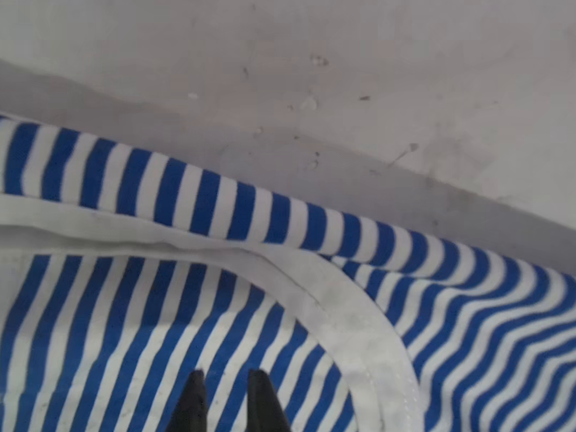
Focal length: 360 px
viewer distance to the spot at pixel [430, 241] (millimetres) = 109
the spot at pixel [570, 34] or the spot at pixel [35, 15] nearer camera = spot at pixel [35, 15]
est. distance the spot at pixel [244, 77] to the spot at pixel [570, 34] (millimetres) = 88
the spot at pixel [244, 77] distance from viewpoint (millimetres) = 96
the spot at pixel [84, 96] camera range (millimetres) = 91
viewer distance to the spot at pixel [319, 293] (millimetres) = 115
depth reading for the spot at pixel [258, 104] (millimetres) = 99
